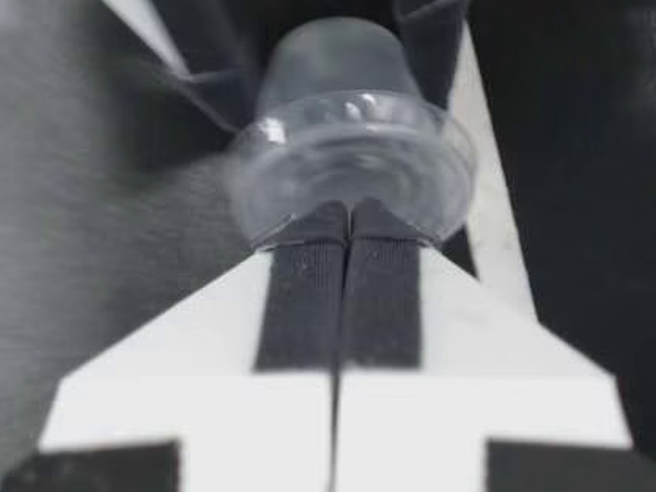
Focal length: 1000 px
<question>Given point (60, 146) and point (587, 258), return the one closer to the camera.
A) point (587, 258) B) point (60, 146)</question>
<answer>A</answer>
<question>Looking at this photo, is point (589, 308) farther from the camera than point (191, 124)?
A) Yes B) No</question>
<answer>B</answer>
<question>What's the distance to point (63, 195) from the camera position?
A) 22.7cm B) 14.6cm</question>
<answer>A</answer>
<question>Along the viewing direction, how far away is point (134, 222)?
A) 22.1cm B) 15.6cm</question>
<answer>A</answer>
